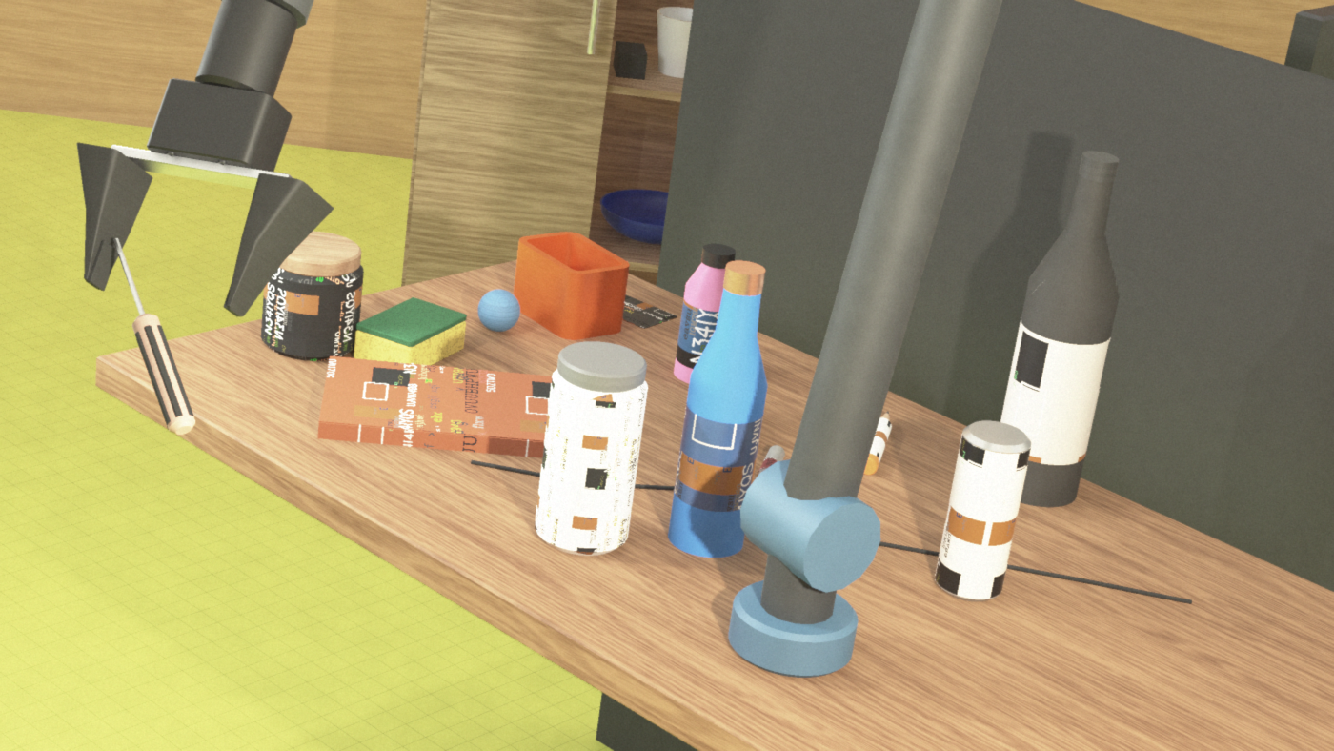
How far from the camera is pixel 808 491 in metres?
1.668

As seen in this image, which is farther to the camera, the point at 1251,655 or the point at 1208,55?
the point at 1208,55

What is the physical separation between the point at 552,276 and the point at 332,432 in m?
0.348

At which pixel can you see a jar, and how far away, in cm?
(591, 448), 179.3 cm

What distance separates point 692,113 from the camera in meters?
2.532

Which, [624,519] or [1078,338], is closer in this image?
[624,519]

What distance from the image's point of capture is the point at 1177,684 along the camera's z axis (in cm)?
176.3

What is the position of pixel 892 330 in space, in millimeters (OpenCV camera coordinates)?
(155, -31, 1633)

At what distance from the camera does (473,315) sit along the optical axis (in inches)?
89.11

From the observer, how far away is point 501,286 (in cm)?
234.5

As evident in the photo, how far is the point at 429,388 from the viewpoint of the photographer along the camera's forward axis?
205.3 cm

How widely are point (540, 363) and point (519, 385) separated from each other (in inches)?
3.75

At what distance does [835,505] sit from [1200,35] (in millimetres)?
3256

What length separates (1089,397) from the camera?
199.6cm

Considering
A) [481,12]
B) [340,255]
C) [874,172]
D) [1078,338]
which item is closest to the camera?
[874,172]

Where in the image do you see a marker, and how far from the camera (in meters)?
(879, 444), 2.065 meters

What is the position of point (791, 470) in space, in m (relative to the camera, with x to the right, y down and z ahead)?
(0.088, 0.067, 1.679)

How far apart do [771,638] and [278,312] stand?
63.2 centimetres

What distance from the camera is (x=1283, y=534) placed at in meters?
2.144
